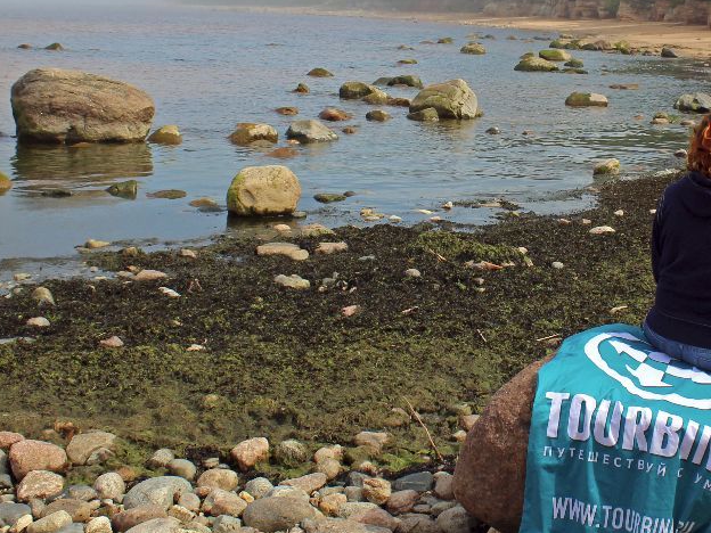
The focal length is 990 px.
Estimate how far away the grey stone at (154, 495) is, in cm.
558.2
